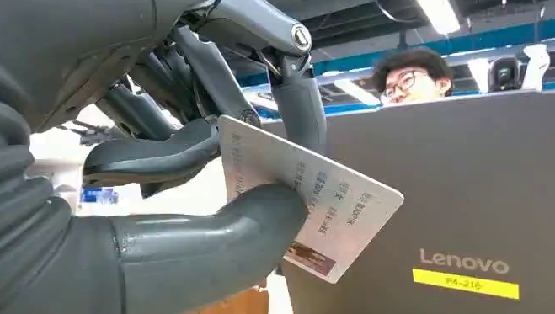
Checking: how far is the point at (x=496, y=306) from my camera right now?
22.8 cm
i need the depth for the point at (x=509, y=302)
22.2 cm
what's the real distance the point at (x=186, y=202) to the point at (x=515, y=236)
57.8 cm
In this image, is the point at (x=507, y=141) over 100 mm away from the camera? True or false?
true
